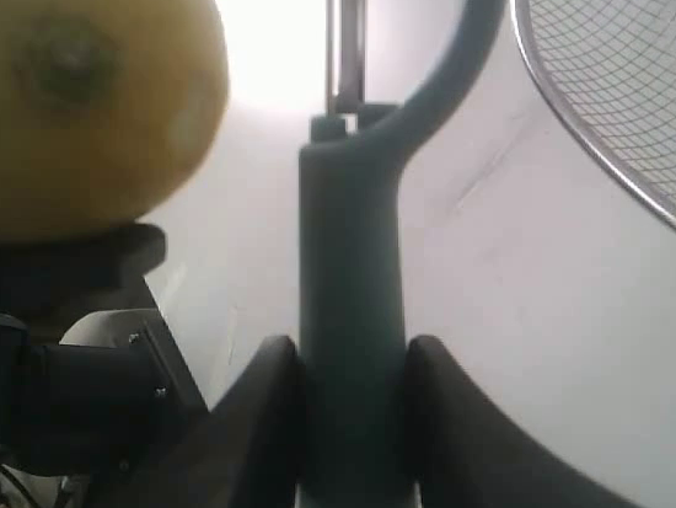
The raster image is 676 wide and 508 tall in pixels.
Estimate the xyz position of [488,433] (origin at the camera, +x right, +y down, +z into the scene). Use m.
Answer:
(0.020, 0.024, 0.083)

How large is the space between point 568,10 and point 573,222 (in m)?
0.100

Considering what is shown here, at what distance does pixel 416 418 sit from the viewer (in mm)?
103

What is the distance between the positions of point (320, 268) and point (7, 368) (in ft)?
1.293

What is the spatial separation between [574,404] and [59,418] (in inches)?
14.27

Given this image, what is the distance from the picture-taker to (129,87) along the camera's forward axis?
83mm

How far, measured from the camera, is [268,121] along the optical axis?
0.469m

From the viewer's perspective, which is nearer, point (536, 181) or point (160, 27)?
point (160, 27)

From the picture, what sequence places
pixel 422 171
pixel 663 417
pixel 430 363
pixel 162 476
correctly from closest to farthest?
pixel 162 476 → pixel 430 363 → pixel 663 417 → pixel 422 171

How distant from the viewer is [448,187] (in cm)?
32.4

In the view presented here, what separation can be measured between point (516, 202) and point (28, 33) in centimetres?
25.0

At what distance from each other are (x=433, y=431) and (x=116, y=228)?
0.190ft

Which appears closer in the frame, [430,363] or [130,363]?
[430,363]

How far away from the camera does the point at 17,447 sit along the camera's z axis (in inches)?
17.22

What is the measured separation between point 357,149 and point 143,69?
0.037 meters

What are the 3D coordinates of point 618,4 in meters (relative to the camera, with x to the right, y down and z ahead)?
(0.121, -0.108, 0.258)

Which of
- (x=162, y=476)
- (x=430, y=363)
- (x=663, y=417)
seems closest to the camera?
(x=162, y=476)

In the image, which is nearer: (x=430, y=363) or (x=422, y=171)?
(x=430, y=363)

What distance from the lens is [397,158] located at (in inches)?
4.12

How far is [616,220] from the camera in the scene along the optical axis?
0.254 meters

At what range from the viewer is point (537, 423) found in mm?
262

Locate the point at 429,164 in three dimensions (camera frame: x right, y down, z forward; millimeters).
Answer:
(51, -50, 337)

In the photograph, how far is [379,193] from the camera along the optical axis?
4.09 inches
